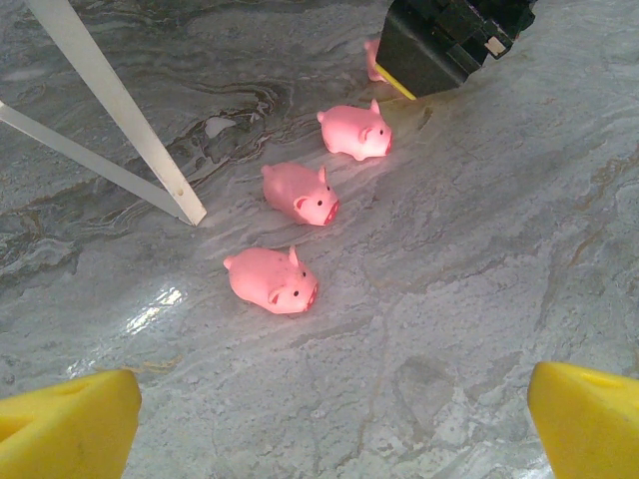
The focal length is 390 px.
**Question:** Distance and direction, both horizontal and vertical, from the gripper's aim to the pig seen at (x=355, y=132), in inches? No need to be exact.
**Answer:** right: 1 / up: 1

**Question:** In image terms, is the pink-top toy seen at (x=270, y=278) left of the end effector? Return a boolean.
**Answer:** true

**Question:** Estimate the straight-line distance from the gripper tips to the white shelf leg seen at (x=56, y=15). Answer in inches. No need to be exact. Leave out the unit.
**Answer:** 6

**Question:** Project the fingertip-to-pig seen at (x=355, y=132) vector onto the approach axis: how long is it, in inches? No need to be exact. Leave out the unit.
**Answer:** 7

